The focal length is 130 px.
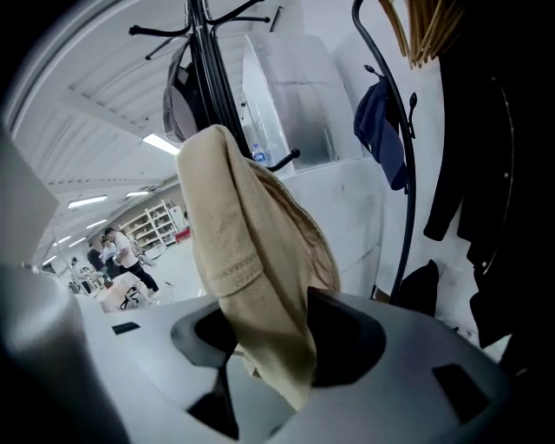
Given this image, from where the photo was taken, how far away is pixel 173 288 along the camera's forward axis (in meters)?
2.142

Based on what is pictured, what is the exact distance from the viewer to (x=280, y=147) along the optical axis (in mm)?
455

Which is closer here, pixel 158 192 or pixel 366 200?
pixel 366 200

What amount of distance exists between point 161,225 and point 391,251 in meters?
6.469

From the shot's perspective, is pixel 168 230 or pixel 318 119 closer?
pixel 318 119

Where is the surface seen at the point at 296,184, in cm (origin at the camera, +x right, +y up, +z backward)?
(6.0, 12.7, -41.0)

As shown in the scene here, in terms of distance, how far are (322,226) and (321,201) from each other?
0.097 metres

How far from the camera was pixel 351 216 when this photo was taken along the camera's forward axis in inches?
20.06

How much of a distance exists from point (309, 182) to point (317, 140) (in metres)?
0.178

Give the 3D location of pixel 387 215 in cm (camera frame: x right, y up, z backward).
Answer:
(55.6, 4.1, -54.9)

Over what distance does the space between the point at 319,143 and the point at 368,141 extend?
219 mm

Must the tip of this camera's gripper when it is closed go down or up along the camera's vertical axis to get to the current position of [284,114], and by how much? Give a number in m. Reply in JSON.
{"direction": "up", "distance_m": 0.429}

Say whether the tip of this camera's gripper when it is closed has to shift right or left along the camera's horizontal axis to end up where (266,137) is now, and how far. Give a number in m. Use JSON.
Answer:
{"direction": "left", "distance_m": 0.045}

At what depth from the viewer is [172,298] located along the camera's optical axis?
6.240 ft

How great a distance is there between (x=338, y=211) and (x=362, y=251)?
1.027 feet

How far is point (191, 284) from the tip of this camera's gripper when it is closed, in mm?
2862

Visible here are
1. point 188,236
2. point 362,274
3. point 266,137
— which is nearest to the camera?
point 266,137

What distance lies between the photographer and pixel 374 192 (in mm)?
511

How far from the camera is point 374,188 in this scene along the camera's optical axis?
0.504m

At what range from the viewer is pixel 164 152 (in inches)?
95.20

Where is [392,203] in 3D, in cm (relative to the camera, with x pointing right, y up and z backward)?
(54.8, 9.7, -50.2)

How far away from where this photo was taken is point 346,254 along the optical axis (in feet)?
1.891

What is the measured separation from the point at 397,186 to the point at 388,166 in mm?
50

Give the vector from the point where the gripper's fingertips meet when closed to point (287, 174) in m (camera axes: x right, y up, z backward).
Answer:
(0.044, 0.234, -0.359)

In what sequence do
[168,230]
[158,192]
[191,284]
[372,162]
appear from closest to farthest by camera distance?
[372,162], [191,284], [158,192], [168,230]

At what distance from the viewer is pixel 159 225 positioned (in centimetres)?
425.6

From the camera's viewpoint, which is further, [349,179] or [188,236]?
[188,236]
